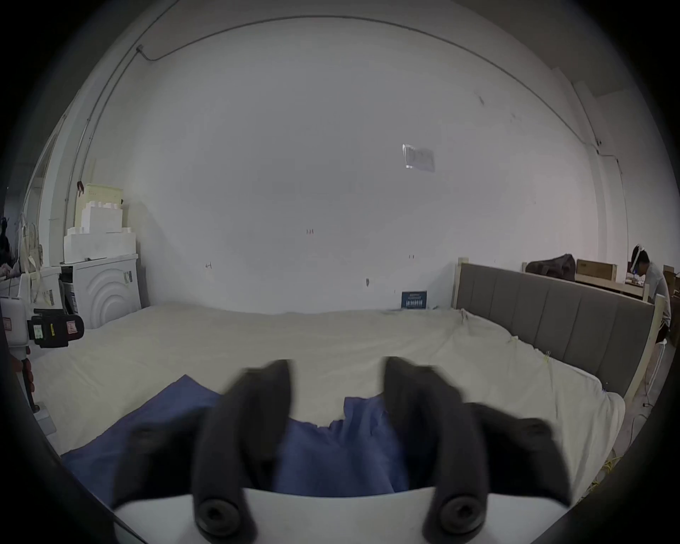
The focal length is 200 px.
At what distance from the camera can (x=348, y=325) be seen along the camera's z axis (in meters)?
0.929

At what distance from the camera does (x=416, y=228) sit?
1.162 meters

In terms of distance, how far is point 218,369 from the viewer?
506 millimetres

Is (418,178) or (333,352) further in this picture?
(418,178)

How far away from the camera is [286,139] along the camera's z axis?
1014mm

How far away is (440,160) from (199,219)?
1.615m

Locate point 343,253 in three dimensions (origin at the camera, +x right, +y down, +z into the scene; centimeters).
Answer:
(1.8, -10.9, 114.3)

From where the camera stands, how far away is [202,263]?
107.4 centimetres

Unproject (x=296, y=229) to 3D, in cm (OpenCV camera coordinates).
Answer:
(-24.7, -24.1, 110.2)

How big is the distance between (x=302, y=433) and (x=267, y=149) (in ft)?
4.327

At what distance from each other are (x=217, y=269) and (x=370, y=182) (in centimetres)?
105.7

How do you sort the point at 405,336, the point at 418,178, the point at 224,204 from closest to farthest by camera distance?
the point at 405,336 → the point at 224,204 → the point at 418,178

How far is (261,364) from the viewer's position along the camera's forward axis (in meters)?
0.572

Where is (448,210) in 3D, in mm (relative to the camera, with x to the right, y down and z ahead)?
(712, -410, 1164)

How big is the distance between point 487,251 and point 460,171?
2.004 feet

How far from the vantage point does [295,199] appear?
42.42 inches

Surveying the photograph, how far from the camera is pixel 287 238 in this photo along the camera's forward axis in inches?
43.46

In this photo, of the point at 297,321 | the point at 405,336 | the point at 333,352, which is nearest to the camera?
the point at 333,352

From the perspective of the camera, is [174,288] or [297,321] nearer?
[297,321]

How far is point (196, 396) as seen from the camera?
0.363 meters

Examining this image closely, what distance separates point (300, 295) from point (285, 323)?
234mm

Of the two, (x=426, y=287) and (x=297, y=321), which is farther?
(x=426, y=287)

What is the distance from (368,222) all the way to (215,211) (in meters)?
0.932
